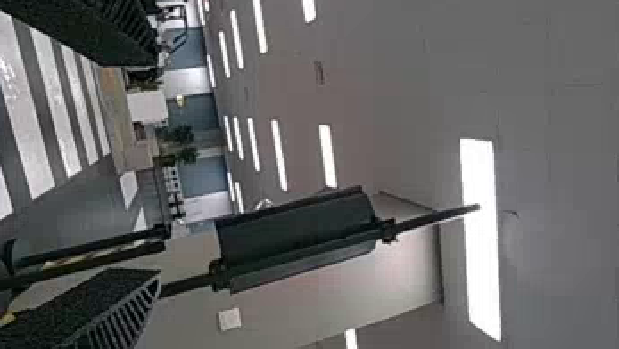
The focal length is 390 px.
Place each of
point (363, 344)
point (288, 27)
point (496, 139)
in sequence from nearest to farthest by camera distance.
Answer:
1. point (496, 139)
2. point (363, 344)
3. point (288, 27)

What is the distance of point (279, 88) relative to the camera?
20.110 feet

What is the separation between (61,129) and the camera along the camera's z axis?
3.71 m

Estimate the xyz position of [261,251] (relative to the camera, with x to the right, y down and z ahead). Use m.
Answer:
(-0.209, 0.334, 1.675)

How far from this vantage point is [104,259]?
2129 mm

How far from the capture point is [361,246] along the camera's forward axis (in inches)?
72.18

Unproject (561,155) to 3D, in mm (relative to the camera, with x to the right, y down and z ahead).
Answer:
(1100, -83, 1706)

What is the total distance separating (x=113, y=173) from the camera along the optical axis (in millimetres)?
5808

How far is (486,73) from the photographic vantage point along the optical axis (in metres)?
2.04

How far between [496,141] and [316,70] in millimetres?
2663

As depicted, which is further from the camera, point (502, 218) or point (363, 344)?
point (363, 344)

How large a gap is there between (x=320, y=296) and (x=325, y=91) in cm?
247.0

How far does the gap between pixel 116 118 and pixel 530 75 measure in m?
6.24

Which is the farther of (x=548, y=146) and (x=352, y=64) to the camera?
(x=352, y=64)

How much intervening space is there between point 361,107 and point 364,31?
67.5 centimetres

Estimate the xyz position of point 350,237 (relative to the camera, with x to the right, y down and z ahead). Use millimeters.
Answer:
(178, 277, 1710)

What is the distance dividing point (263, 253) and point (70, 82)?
153.20 inches

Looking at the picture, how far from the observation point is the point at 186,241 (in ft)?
9.66

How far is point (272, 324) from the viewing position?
8.133 ft

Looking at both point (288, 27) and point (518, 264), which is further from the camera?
point (288, 27)

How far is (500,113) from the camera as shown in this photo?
200.0 centimetres

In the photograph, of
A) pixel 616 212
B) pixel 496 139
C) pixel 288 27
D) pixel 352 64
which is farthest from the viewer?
pixel 288 27

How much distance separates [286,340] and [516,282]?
141.7cm
